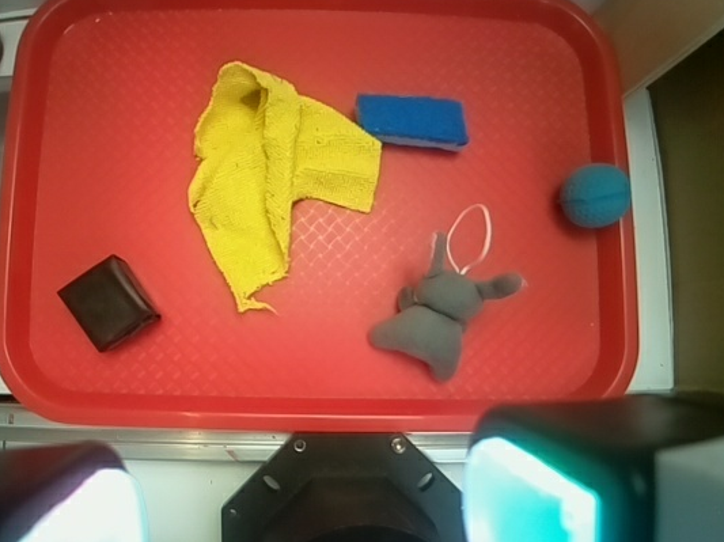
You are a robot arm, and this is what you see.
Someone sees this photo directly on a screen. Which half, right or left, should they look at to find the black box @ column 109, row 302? left
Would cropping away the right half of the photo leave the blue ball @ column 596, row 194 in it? no
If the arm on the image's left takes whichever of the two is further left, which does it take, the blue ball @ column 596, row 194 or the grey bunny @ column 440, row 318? the grey bunny
